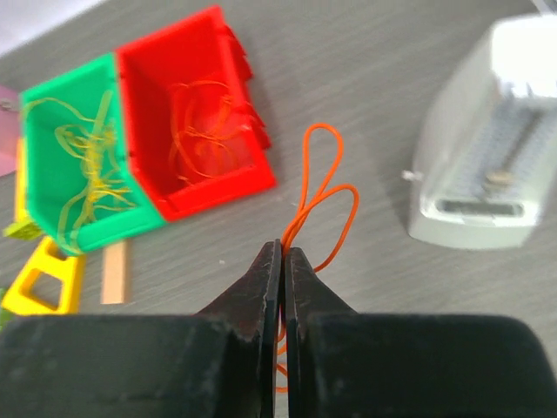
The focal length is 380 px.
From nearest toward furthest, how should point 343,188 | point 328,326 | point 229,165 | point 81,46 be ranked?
1. point 328,326
2. point 343,188
3. point 229,165
4. point 81,46

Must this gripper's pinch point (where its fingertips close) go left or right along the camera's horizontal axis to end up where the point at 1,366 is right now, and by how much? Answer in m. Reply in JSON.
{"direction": "left", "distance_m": 0.025}

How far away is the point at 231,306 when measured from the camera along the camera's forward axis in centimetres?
8.4

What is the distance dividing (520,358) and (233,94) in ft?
1.08

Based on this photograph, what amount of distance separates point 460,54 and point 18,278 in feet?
1.77

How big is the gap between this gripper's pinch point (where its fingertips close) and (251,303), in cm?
6.3

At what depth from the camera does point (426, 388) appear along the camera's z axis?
30 millimetres

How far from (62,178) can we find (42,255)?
0.10 meters

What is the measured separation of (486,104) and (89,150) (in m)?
0.42

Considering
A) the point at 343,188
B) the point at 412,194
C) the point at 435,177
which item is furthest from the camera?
the point at 343,188

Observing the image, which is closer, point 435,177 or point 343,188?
point 435,177

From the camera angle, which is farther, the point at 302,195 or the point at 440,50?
the point at 440,50

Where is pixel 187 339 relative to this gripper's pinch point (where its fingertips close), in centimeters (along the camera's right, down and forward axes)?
(-1.0, -0.6, -11.6)

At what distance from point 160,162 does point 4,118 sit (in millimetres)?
259

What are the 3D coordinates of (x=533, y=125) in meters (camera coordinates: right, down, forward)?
(0.117, -0.038, 0.168)

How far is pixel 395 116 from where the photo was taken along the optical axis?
1.201 feet

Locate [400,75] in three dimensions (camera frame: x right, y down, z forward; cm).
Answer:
(12.3, -13.4, 37.4)

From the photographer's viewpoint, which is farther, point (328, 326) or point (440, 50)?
point (440, 50)

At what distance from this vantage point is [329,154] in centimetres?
37.7

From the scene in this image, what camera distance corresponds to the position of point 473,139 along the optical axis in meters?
0.19

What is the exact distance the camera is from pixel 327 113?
38.8cm

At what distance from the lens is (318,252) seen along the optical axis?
359mm

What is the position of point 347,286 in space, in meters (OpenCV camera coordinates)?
(0.064, 0.071, 0.344)

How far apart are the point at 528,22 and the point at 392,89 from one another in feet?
0.74

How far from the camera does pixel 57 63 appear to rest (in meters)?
0.53

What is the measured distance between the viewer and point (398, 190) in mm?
349

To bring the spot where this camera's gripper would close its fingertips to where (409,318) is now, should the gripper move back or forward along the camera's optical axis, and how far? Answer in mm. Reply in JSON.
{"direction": "back", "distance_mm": 115}
